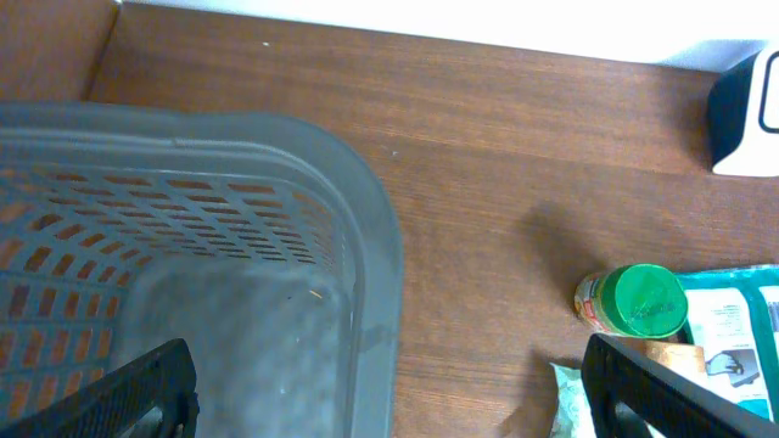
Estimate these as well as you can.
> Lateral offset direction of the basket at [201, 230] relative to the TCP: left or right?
left
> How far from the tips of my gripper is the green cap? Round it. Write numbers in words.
thirty-five centimetres
